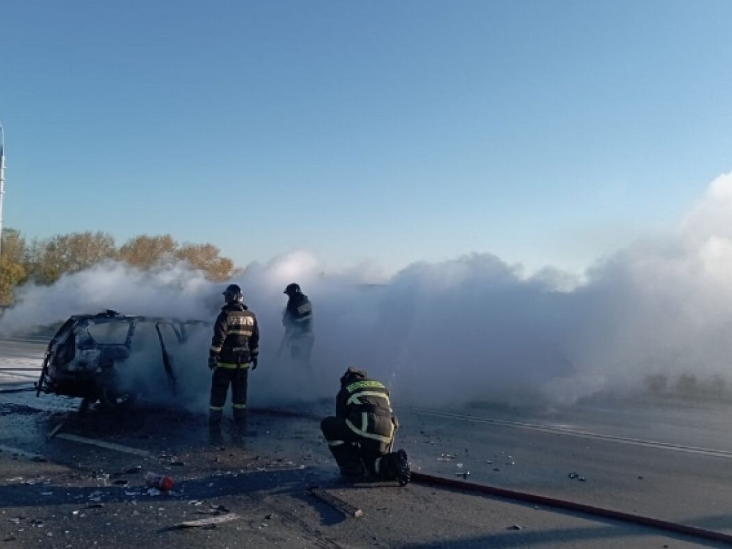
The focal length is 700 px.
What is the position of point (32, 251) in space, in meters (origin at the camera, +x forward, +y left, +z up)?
(47.66, 22.57, 1.58)

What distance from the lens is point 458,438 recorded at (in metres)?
9.32

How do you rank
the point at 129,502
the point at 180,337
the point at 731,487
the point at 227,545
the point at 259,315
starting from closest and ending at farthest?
the point at 227,545
the point at 129,502
the point at 731,487
the point at 180,337
the point at 259,315

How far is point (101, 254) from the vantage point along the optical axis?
40.0 metres

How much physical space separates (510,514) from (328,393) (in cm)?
731

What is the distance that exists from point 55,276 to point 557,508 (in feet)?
107

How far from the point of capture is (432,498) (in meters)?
6.29

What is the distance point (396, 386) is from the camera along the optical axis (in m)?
13.5

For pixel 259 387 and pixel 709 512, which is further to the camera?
pixel 259 387

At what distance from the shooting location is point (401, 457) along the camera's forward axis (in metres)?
6.67

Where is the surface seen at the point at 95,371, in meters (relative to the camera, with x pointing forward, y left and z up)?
(10.01, 3.85, -1.38)

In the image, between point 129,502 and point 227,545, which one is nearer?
point 227,545

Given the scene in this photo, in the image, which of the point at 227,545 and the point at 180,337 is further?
the point at 180,337

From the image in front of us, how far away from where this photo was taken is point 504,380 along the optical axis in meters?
13.6

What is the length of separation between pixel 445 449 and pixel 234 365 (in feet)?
10.1

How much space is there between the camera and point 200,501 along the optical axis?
5967mm

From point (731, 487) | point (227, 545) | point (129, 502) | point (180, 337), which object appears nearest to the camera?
point (227, 545)

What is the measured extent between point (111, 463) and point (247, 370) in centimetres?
288

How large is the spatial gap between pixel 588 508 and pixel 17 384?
11.4 meters

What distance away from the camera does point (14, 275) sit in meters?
42.8

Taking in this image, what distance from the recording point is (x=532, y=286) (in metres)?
14.4

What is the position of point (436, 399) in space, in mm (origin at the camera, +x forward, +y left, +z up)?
(12826, -1281, -2274)

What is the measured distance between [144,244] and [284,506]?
39915 mm
